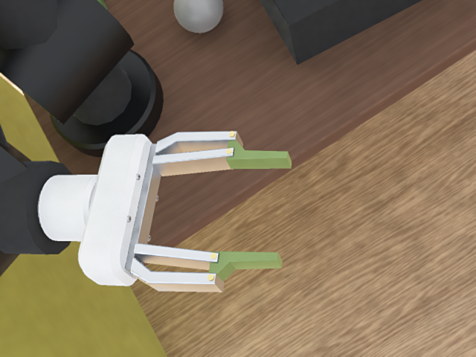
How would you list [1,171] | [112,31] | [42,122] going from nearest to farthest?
[1,171], [112,31], [42,122]

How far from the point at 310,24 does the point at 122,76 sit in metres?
0.20

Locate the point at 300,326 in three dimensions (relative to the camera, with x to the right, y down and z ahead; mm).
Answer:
(131, 307, 1282)

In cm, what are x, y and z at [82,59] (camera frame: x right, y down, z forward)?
(-14.1, -10.9, 56.1)

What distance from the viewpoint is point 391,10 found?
2.205 feet

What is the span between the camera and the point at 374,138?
4.517 ft

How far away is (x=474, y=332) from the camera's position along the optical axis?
121.4 cm

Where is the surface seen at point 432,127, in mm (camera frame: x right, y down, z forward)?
(429, -112, 1358)

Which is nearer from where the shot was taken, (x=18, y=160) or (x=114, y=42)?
(x=18, y=160)

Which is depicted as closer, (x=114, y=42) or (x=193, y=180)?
(x=114, y=42)

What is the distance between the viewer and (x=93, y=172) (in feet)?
2.29

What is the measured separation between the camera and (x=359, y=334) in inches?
49.39

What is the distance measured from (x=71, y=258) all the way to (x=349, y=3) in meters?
0.73

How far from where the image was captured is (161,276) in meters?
0.42

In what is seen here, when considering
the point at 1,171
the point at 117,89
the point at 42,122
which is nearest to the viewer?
the point at 1,171

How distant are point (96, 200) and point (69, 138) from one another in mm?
247

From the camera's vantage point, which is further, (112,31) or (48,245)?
(112,31)

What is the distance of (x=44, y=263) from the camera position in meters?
0.98

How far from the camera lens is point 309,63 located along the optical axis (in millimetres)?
685

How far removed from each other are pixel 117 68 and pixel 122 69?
2.7 centimetres

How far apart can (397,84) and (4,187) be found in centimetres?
41.1

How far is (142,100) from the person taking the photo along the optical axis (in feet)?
2.21

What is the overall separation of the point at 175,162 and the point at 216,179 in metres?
0.20
